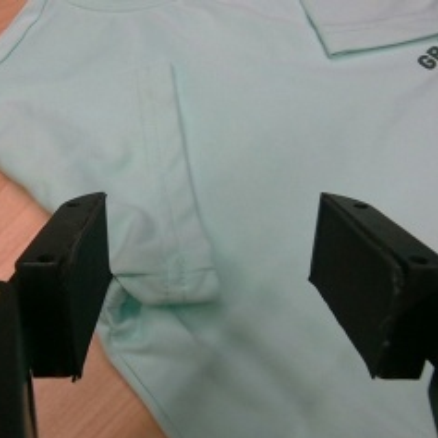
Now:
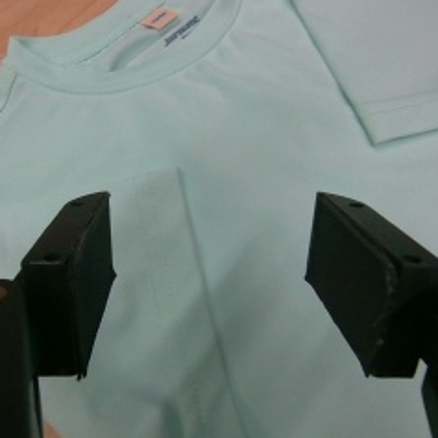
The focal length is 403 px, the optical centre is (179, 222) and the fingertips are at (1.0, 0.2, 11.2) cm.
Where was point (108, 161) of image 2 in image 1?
[117, 60]
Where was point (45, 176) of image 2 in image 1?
[67, 68]
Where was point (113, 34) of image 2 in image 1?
out of view
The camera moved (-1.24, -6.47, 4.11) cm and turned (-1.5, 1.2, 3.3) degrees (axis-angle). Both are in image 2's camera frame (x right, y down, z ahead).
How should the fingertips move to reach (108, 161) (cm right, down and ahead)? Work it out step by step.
In image 1: (117, 60)
Lens distortion: small
With the camera's turn undone = (117, 60) rotated by (1.5, -1.2, -3.3) degrees = (98, 51)
Disparity in y = 51 - 161 = -110 px
Pixels from centre = 51 - 222 = -171 px
Depth = (focal length · move down - pixels from centre · move ahead) / disparity = (403 · (-6.47) - (-171) · 4.11) / (-110) = (-2607.41 - (-702.81)) / (-110) = -1904.6 / (-110) = 17.3 cm
Right of the camera = (x - centre x) · depth / focal length = (108 - 179) · 17.3 / 403 = -3.0 cm
Down from the camera = (y - centre y) · depth / focal length = (161 - 222) · 17.3 / 403 = -2.6 cm
From the fingertips = (right, down, depth) - fingertips = (-3.0, -2.6, 17.3) - (1.0, 0.2, 11.2) = (-4.0, -2.8, 6.1) cm
Would the fingertips close on that exact spot? no
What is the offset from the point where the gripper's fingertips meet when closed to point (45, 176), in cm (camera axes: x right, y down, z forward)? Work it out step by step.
In image 1: (67, 68)
Lens distortion: small
With the camera's turn undone = (67, 68) rotated by (1.5, -1.2, -3.3) degrees = (47, 62)
Disparity in y = 62 - 176 = -114 px
Pixels from centre = 62 - 222 = -160 px
Depth = (focal length · move down - pixels from centre · move ahead) / disparity = (403 · (-6.47) - (-160) · 4.11) / (-114) = (-2607.41 - (-657.6)) / (-114) = -1949.81 / (-114) = 17.1 cm
Right of the camera = (x - centre x) · depth / focal length = (45 - 179) · 17.1 / 403 = -5.7 cm
Down from the camera = (y - centre y) · depth / focal length = (176 - 222) · 17.1 / 403 = -2.0 cm
From the fingertips = (right, down, depth) - fingertips = (-5.7, -2.0, 17.1) - (1.0, 0.2, 11.2) = (-6.7, -2.2, 5.9) cm
Would the fingertips close on that exact spot? no
